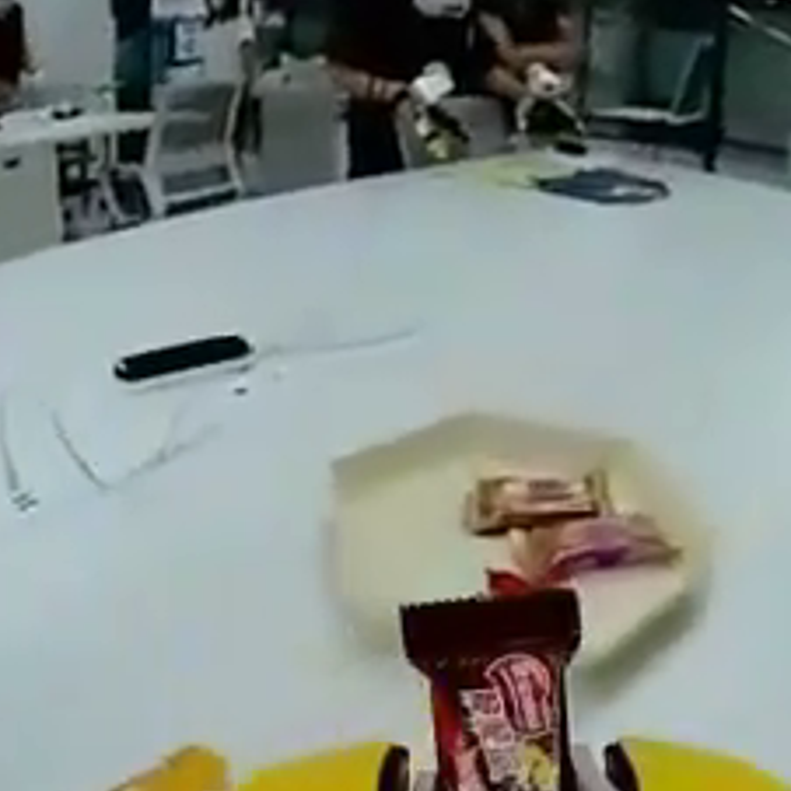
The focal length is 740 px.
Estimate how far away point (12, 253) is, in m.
2.297
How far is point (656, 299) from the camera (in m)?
0.832
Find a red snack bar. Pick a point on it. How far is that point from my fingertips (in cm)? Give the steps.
Where the fingertips would meet: pixel (479, 683), depth ≈ 12.4 cm
Red snack bar: pixel (502, 502), depth ≈ 41.0 cm
Forward = object depth - fingertip depth = 41.0 - 12.4 = 28.6 cm
Right of the fingertips ≈ 0.7 cm
Down from the fingertips ≈ 0.8 cm
Distance = √(forward² + right² + down²) = √(28.6² + 0.7² + 0.8²) = 28.6 cm
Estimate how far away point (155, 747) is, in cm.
25.9
